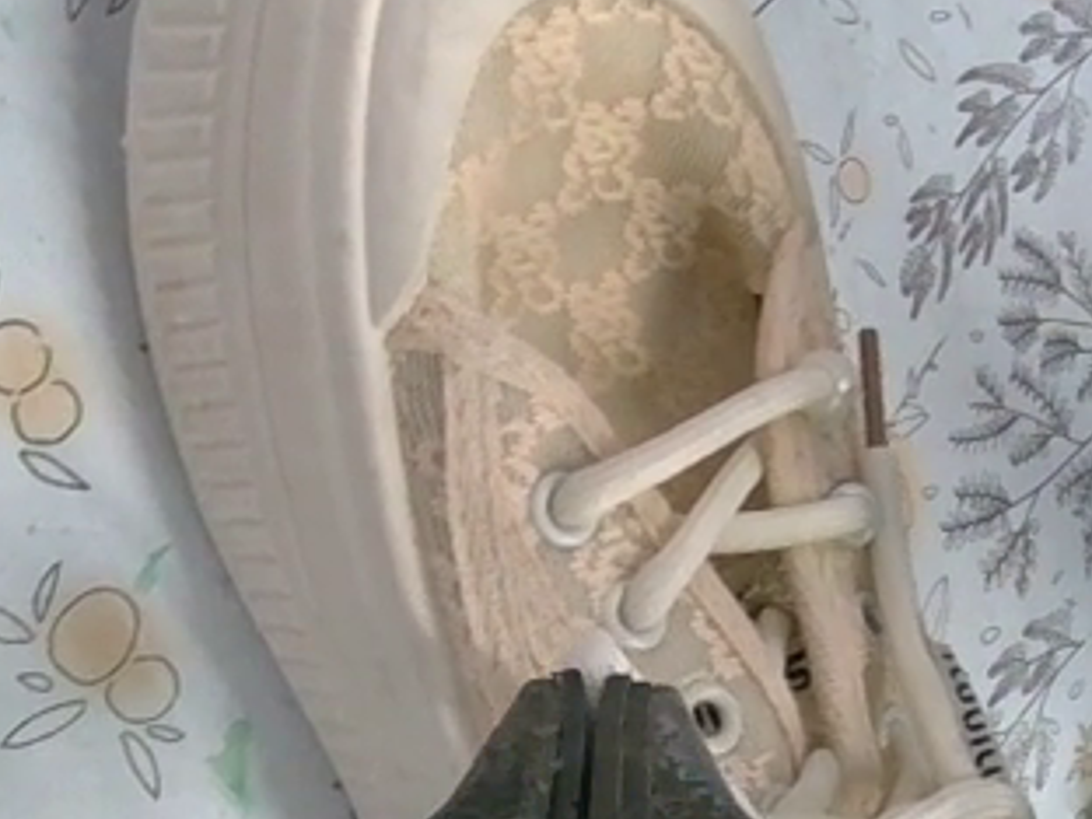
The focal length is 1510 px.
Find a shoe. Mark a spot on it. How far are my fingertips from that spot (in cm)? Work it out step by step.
Where the fingertips would meet: at (608, 717), depth ≈ 14.9 cm
Shoe: at (526, 407), depth ≈ 17.7 cm
Ahead = object depth - fingertip depth = 17.7 - 14.9 = 2.8 cm
Right of the fingertips ≈ -1.0 cm
Down from the fingertips ≈ -3.3 cm
Straight-line distance = √(ahead² + right² + down²) = √(2.8² + (-1.0)² + (-3.3)²) = 4.4 cm
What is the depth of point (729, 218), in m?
0.212
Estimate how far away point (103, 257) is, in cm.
19.6
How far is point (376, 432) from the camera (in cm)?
17.4
